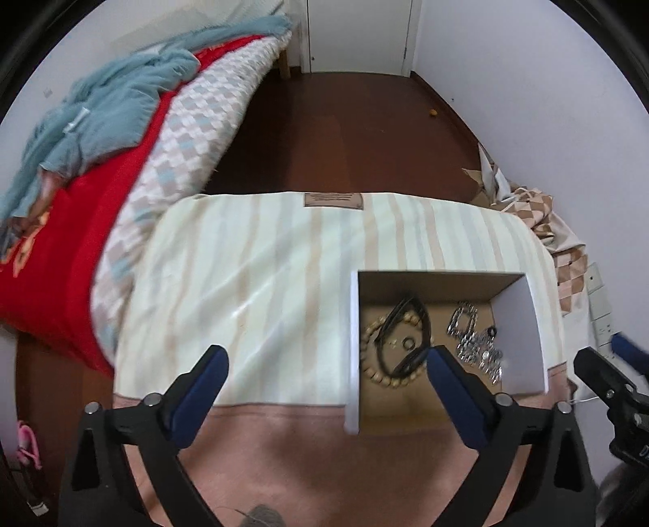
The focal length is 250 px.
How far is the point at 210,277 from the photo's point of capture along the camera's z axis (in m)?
0.26

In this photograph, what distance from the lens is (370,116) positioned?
1201 millimetres

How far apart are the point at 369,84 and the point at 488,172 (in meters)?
1.36

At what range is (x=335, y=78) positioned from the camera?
4.908ft

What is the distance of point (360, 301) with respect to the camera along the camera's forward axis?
0.782 feet

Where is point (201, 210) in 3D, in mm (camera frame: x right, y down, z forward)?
(-171, -89, 303)

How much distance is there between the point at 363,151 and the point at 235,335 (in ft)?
3.49

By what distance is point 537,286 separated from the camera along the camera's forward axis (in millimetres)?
251

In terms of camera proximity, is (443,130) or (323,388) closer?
(323,388)

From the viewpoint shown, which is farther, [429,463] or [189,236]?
[189,236]

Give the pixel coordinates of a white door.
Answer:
[357, 36]

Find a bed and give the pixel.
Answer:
[101, 161]

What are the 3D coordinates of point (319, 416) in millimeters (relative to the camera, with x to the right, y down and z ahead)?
(-6, 130, 203)

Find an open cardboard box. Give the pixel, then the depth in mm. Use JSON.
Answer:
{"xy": [521, 324], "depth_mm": 190}

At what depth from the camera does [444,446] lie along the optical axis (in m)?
0.18

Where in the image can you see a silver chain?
[474,340]

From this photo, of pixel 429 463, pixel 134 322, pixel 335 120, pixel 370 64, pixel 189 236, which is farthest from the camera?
pixel 370 64

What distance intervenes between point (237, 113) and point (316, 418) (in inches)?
25.00

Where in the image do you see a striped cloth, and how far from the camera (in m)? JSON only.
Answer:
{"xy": [252, 283], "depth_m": 0.255}

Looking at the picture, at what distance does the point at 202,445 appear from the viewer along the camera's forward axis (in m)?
0.17

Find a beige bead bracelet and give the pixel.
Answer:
(371, 365)

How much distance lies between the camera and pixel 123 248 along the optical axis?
254 millimetres

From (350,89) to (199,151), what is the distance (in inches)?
59.67
